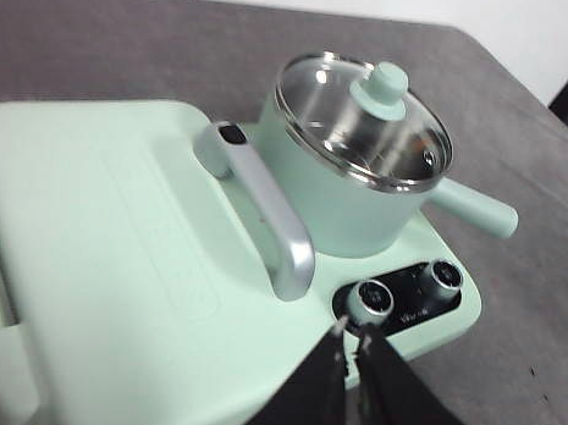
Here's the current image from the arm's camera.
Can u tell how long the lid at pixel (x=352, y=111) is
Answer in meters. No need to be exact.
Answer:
Roughly 0.15 m at its longest.
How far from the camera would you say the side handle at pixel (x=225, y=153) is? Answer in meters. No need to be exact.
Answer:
The side handle at pixel (x=225, y=153) sits about 0.38 m away.
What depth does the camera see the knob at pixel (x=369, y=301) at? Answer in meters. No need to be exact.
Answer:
0.41 m from the camera.
